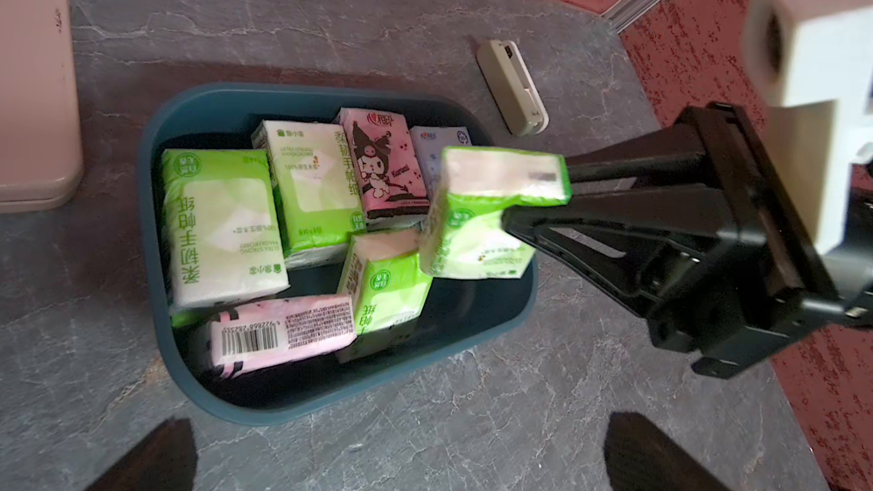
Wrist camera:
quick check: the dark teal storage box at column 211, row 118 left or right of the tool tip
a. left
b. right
a. left
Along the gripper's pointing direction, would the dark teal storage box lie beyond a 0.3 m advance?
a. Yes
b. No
b. No
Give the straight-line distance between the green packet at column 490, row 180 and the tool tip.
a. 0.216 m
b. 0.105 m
b. 0.105 m
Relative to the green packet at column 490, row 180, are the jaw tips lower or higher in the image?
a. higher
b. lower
b. lower
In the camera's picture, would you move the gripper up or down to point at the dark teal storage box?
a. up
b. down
a. up
